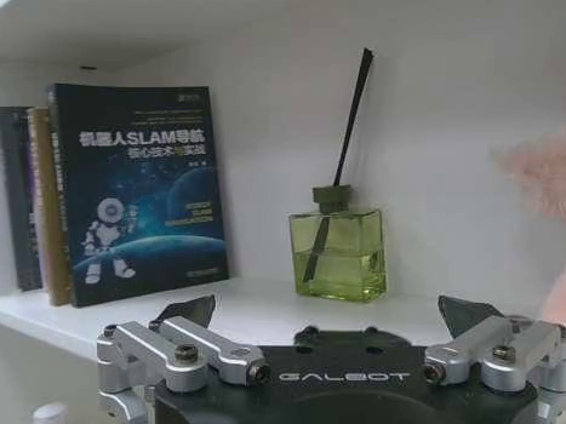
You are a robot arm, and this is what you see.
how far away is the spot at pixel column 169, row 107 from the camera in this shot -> Approx. 61.0 centimeters.
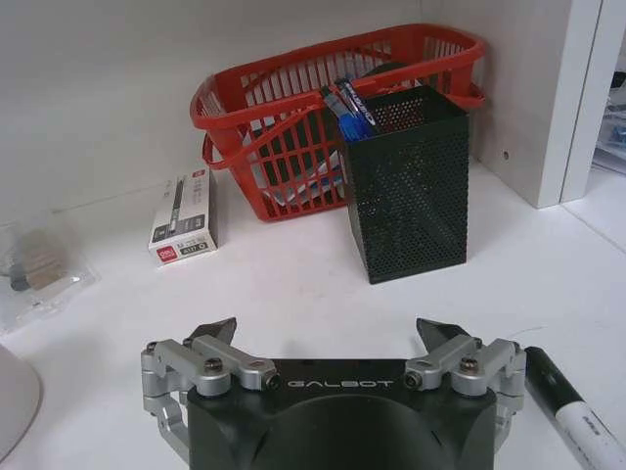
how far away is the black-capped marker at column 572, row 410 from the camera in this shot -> Approx. 16.9 centimeters.
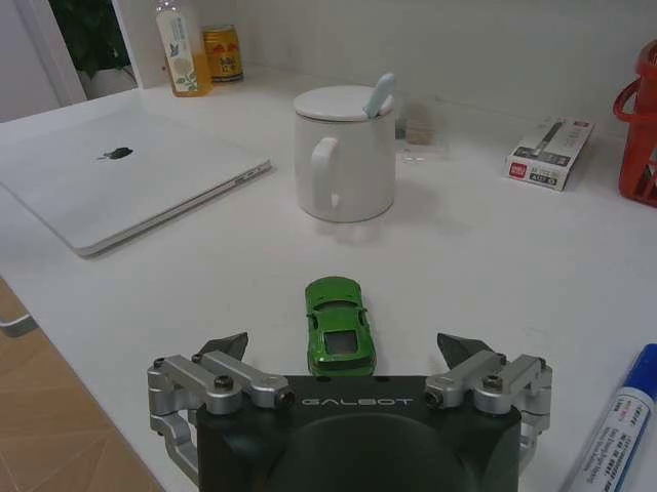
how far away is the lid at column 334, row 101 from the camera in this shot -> Approx. 32.5 centimeters.
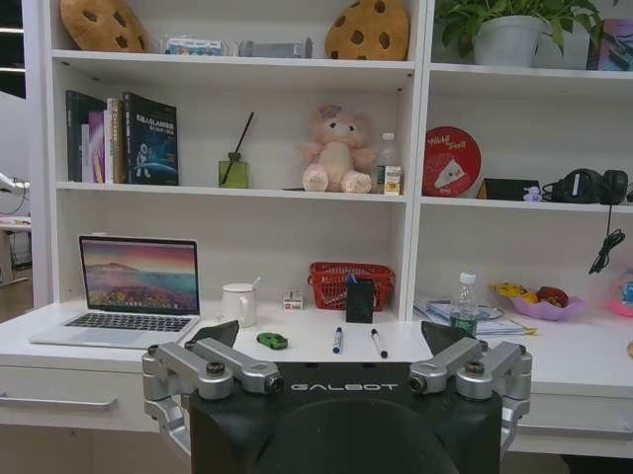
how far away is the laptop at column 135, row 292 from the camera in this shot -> Approx. 98.9 centimeters.
